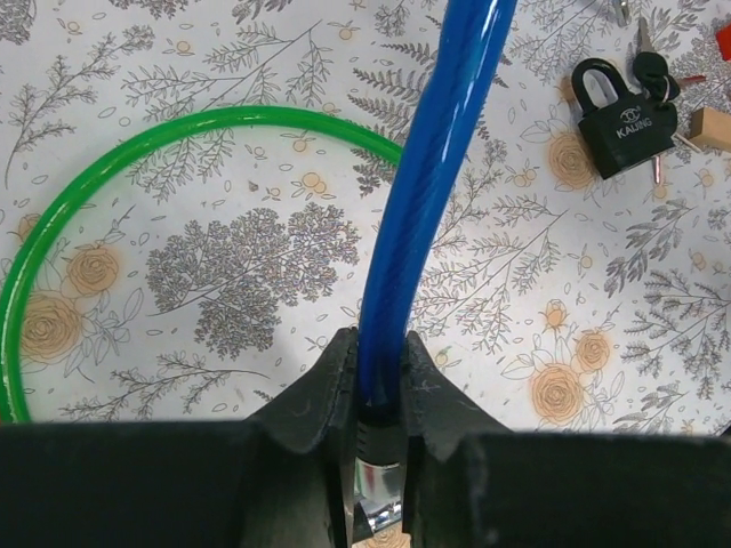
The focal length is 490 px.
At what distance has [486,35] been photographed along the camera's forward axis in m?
0.097

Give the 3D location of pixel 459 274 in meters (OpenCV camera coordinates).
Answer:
(0.065, 0.000, 0.335)

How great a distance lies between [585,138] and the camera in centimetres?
35.8

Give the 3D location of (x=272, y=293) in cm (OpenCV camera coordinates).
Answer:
(-5.8, 1.3, 31.1)

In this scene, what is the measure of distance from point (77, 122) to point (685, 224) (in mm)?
435

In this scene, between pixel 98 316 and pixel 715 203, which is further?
pixel 715 203

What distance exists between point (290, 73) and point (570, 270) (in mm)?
239

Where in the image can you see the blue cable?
(424,183)

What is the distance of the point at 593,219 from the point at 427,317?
5.88 inches

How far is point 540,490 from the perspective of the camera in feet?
0.102

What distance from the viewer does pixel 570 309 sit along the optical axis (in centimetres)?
34.6

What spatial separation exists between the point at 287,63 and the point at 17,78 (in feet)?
0.527

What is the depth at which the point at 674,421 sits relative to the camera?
1.149 ft

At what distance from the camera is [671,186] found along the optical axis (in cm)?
37.5

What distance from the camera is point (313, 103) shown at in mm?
331

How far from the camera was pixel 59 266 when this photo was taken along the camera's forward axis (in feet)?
0.956

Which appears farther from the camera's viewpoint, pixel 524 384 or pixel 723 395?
pixel 723 395

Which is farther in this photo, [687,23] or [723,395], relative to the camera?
[687,23]
